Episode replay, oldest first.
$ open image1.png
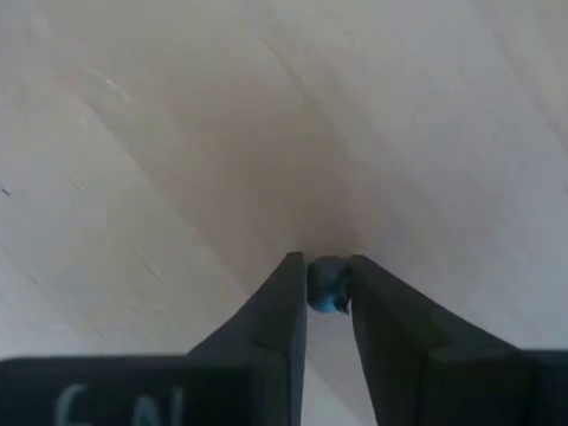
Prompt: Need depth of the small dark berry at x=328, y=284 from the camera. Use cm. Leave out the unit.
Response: 9.8

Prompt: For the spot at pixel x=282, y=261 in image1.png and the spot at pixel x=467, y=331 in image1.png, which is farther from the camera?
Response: spot at pixel x=282, y=261 in image1.png

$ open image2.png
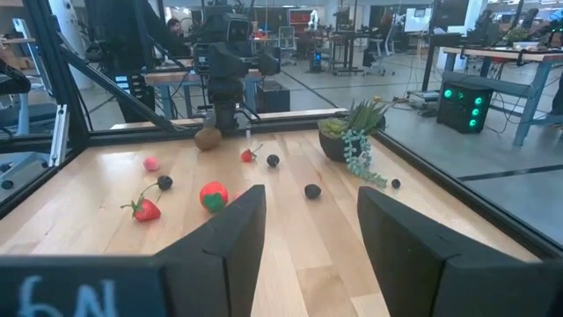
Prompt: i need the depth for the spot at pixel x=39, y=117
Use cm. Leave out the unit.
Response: 207.0

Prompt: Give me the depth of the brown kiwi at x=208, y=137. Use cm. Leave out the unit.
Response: 64.3

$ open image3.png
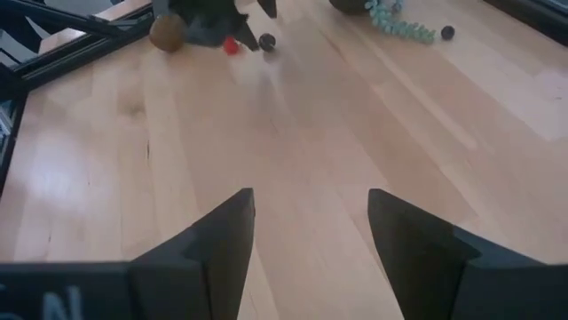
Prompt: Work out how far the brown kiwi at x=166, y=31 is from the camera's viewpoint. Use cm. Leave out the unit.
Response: 45.7

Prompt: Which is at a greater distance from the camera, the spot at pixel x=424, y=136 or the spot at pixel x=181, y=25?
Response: spot at pixel x=181, y=25

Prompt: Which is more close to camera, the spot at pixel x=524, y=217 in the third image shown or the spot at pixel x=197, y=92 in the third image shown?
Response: spot at pixel x=524, y=217 in the third image shown

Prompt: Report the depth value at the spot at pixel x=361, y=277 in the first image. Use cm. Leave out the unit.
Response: 9.1

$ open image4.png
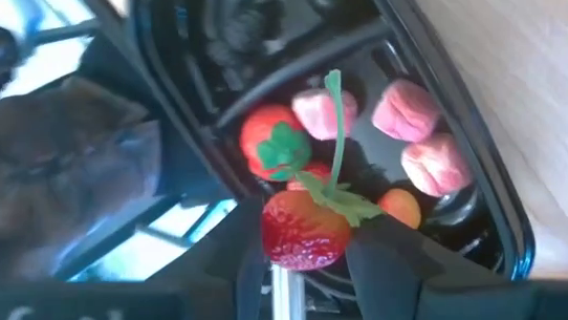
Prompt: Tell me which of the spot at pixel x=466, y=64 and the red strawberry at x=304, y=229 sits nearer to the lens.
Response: red strawberry at x=304, y=229

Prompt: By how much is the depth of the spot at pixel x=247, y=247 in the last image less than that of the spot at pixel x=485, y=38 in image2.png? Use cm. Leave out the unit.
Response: 274.9

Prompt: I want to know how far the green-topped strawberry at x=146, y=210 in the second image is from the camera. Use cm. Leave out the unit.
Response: 40.8

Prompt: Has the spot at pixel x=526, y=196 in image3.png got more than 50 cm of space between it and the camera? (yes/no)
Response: No

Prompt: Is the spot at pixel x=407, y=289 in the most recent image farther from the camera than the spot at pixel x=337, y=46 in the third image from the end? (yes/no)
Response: No

